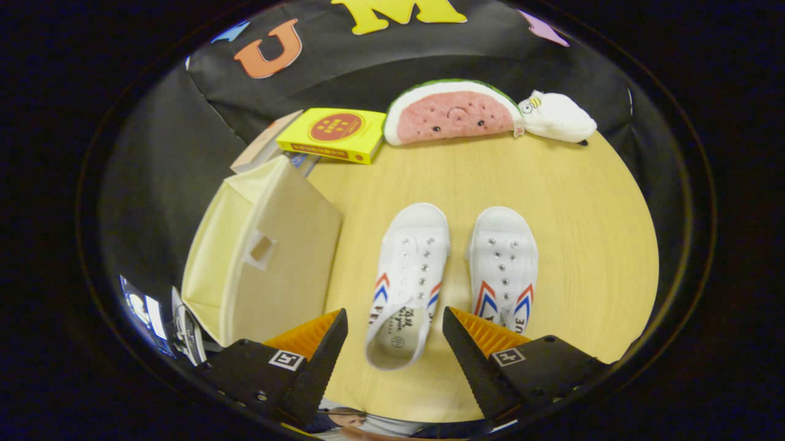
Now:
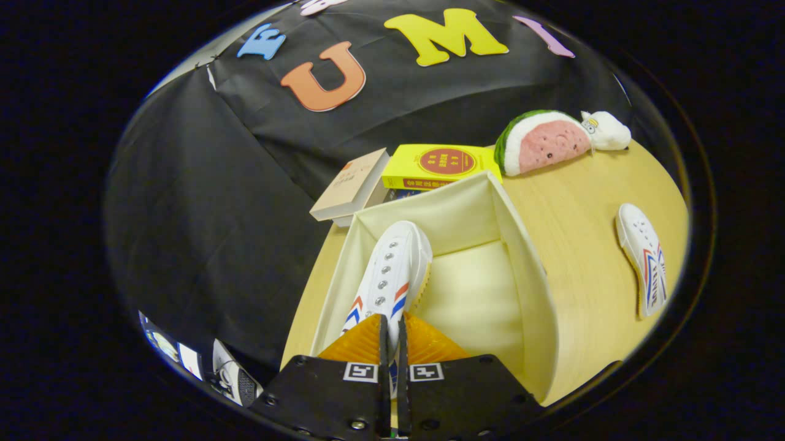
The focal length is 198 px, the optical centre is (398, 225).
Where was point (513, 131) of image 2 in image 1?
[400, 99]
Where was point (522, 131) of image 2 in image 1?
[408, 100]
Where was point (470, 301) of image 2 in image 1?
hidden
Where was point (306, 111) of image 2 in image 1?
[250, 78]
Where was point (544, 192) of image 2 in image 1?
[415, 167]
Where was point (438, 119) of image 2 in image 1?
[362, 82]
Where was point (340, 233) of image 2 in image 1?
hidden
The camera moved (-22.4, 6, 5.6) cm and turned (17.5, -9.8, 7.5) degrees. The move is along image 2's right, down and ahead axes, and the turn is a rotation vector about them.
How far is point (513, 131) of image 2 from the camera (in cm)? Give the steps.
Same point in image 1: (400, 99)
Lens distortion: too large to triangulate
Depth by eye ≈ 33.7 cm
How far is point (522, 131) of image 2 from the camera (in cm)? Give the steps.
Same point in image 1: (408, 100)
Lens distortion: too large to triangulate
Depth by eye ≈ 32.2 cm
